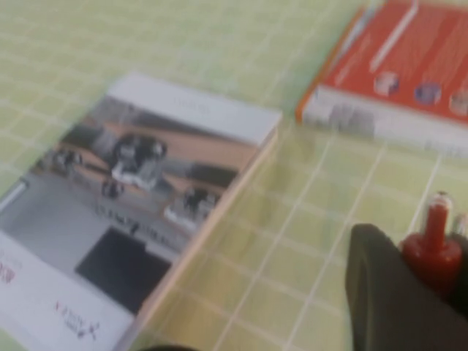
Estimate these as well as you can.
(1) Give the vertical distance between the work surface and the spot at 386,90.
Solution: Relative to the work surface, the height of the spot at 386,90 is 3.2 centimeters.
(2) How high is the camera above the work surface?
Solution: The camera is 34.0 centimeters above the work surface.
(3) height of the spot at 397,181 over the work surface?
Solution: Measured up from the work surface, the spot at 397,181 is at 0.0 centimeters.
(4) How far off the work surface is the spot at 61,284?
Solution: Relative to the work surface, the height of the spot at 61,284 is 2.6 centimeters.
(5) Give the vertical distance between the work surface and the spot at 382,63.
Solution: Relative to the work surface, the height of the spot at 382,63 is 3.2 centimeters.
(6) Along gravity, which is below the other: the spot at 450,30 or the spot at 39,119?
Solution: The one that's lower is the spot at 39,119.
